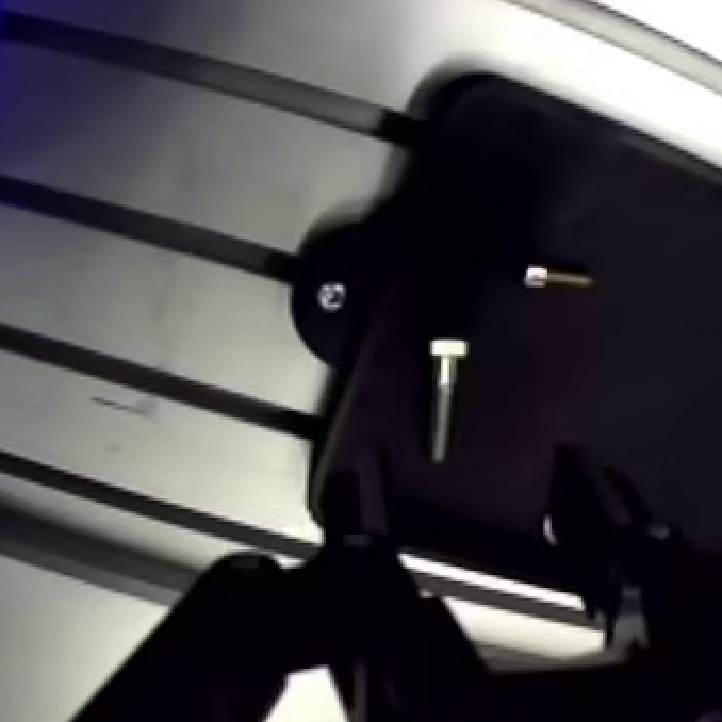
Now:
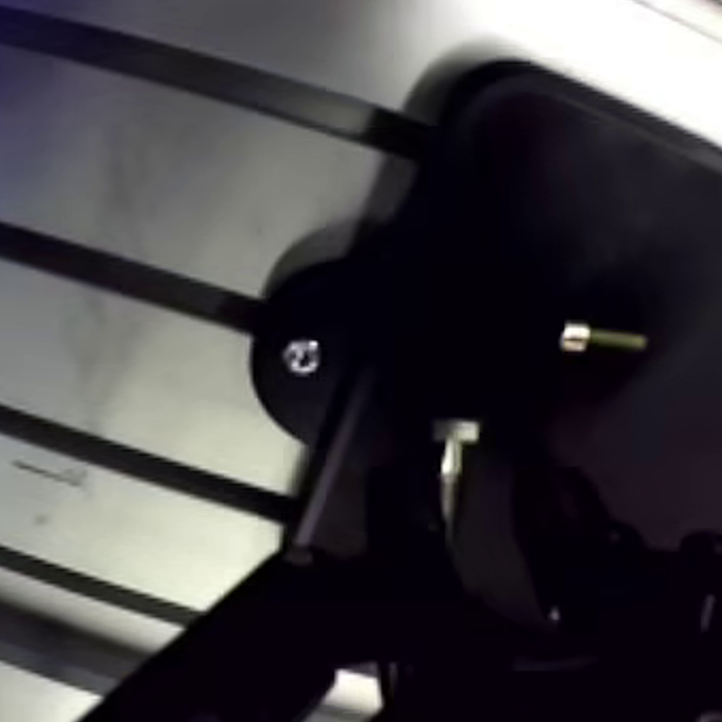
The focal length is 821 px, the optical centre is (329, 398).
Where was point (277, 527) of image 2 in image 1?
[308, 444]
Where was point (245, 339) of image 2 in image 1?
[286, 288]
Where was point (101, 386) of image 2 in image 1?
[170, 330]
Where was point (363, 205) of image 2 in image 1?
[374, 183]
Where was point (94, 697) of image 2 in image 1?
[150, 606]
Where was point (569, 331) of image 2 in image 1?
[532, 272]
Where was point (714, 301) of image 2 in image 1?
[644, 249]
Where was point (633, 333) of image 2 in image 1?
[581, 274]
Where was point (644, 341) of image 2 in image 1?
[590, 281]
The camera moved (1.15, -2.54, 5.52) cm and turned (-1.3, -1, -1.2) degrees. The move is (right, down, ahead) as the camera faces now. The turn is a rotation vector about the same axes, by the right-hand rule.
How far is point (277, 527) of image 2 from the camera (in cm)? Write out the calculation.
In image 1: (308, 444)
Lens distortion: small
With the camera's turn undone = (308, 444) rotated by (1.3, 1, 1.2) degrees = (322, 425)
Parallax in y = 425 - 527 = -102 px
Pixels from centre = 425 - 398 = 27 px
Depth = (focal length * move down - pixels from centre * move ahead) / parallax = (821 * (-2.54) - 27 * 5.52) / (-102) = (-2085.34 - 149.04) / (-102) = -2234.38 / (-102) = 21.9 cm
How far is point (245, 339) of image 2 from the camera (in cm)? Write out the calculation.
In image 1: (286, 288)
Lens distortion: small
With the camera's turn undone = (286, 288) rotated by (1.3, 1, 1.2) degrees = (303, 268)
Parallax in y = 268 - 339 = -71 px
Pixels from centre = 268 - 398 = -130 px
Depth = (focal length * move down - pixels from centre * move ahead) / parallax = (821 * (-2.54) - (-130) * 5.52) / (-71) = (-2085.34 - (-717.6)) / (-71) = -1367.74 / (-71) = 19.3 cm
